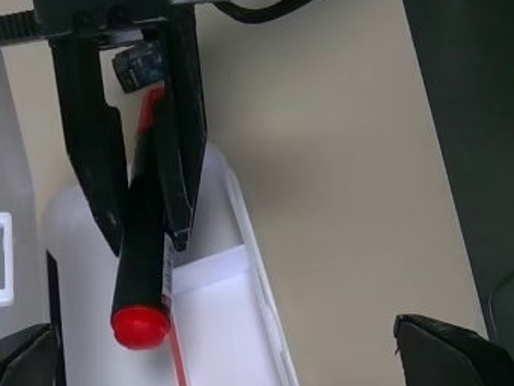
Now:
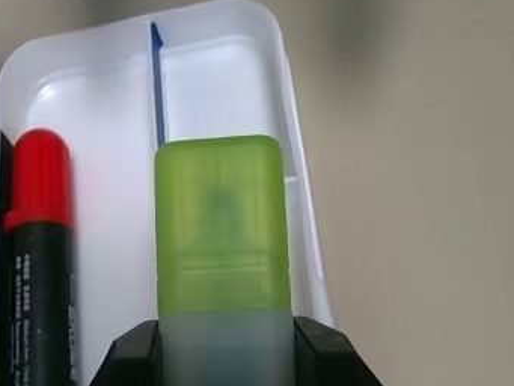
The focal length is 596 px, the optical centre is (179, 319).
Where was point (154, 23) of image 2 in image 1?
hidden
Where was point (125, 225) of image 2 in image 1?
hidden
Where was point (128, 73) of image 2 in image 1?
hidden
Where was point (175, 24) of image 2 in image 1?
hidden
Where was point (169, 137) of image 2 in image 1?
hidden
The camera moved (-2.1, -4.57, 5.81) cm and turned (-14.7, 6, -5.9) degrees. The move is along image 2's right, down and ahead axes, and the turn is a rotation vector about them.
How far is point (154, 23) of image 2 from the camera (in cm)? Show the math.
Same point in image 1: hidden, so can't triangulate
Estimated depth ≈ 18.0 cm
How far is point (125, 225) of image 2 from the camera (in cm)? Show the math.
Same point in image 1: hidden, so can't triangulate
Estimated depth ≈ 17.1 cm
